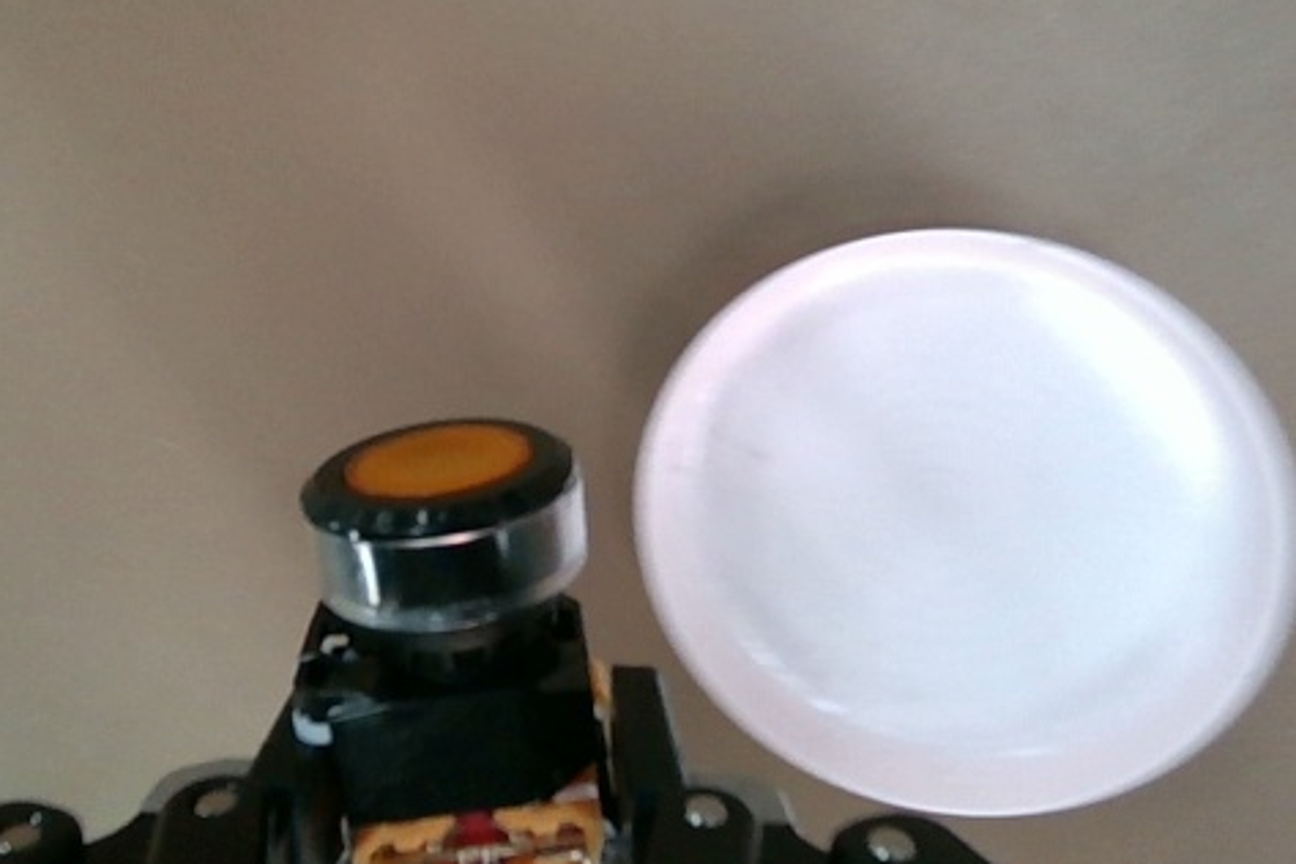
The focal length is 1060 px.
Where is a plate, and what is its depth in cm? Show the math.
Pixel: (972, 498)
Endpoints: (970, 231), (970, 813)
Size in pixels = 813 - 231 = 582 px
Physical size ~ 18.2 cm
Distance from the camera = focal length * physical size / size in pixels = 1060 * 18.2 / 582 = 33.1 cm
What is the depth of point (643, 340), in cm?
36.1
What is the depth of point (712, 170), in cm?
34.3
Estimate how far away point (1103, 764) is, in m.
0.316
